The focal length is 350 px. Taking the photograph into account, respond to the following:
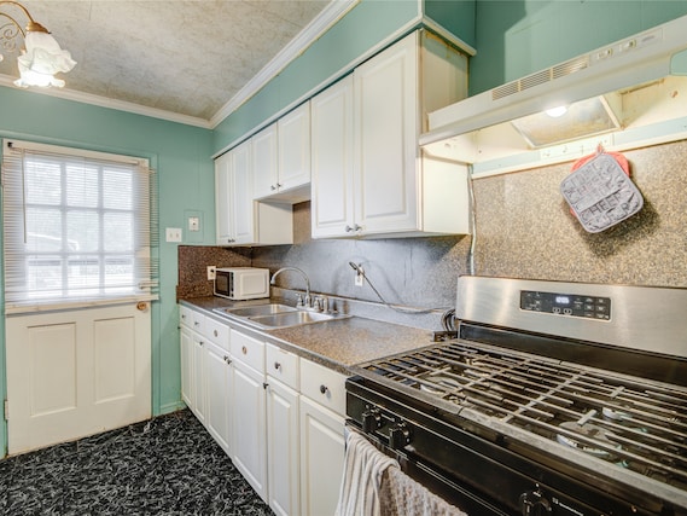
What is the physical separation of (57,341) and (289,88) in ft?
7.59

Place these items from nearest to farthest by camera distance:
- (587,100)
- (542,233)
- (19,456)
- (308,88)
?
(587,100) < (542,233) < (308,88) < (19,456)

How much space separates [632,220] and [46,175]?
332cm

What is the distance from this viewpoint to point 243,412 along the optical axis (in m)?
1.89

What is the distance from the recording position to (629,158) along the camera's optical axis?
3.51 feet

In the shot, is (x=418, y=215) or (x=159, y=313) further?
(x=159, y=313)

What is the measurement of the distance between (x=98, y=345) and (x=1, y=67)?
6.16 feet

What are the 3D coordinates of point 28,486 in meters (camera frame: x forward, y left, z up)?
(2.05, 1.77, -1.29)

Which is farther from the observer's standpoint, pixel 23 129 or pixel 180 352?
pixel 180 352

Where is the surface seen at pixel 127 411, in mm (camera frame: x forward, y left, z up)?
(2736, 1640, -1169)

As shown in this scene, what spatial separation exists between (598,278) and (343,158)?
1126 mm

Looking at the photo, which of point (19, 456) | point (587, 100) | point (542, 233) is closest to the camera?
point (587, 100)

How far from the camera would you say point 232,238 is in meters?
2.84

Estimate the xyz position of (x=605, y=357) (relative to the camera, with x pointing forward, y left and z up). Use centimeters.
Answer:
(103, -80, -30)

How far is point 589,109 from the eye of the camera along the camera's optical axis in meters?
0.98

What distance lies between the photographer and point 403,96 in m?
1.35

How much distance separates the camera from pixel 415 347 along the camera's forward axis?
1.36 metres

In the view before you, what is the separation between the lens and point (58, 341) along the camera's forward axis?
2.50m

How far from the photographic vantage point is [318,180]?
1823 millimetres

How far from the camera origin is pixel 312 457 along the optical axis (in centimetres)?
136

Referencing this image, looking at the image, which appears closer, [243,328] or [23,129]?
[243,328]

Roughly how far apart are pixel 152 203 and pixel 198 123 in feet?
2.65

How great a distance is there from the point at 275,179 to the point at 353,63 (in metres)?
0.89
